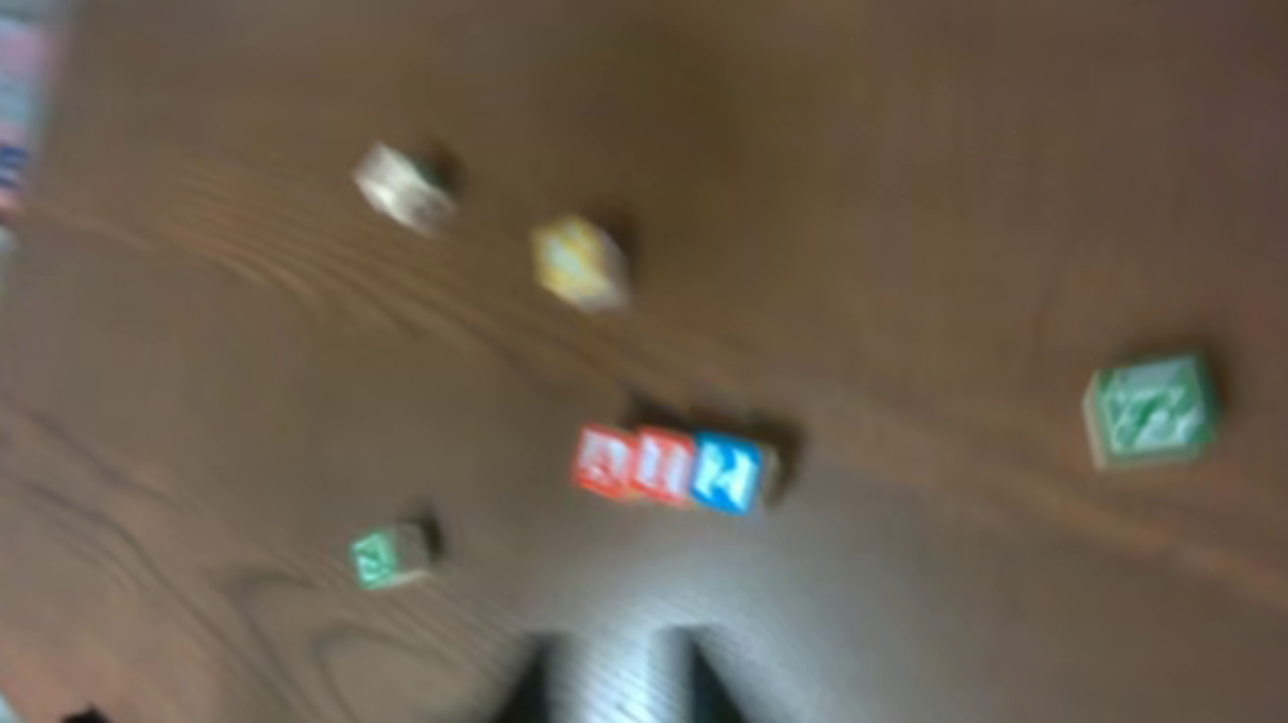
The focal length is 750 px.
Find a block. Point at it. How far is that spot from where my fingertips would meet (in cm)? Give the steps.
Where the fingertips would meet: pixel (606, 685), depth ~ 9.5 cm
Block: pixel (1150, 411), depth ~ 25.9 cm
Forward = object depth - fingertip depth = 25.9 - 9.5 = 16.4 cm
Right of the fingertips ~ 19.0 cm
Down from the fingertips ~ -3.5 cm
Distance = sqrt(forward**2 + right**2 + down**2) = sqrt(16.4**2 + 19.0**2 + (-3.5)**2) = 25.3 cm
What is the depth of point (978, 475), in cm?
31.1
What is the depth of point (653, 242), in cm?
39.5
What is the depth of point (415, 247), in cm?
47.8
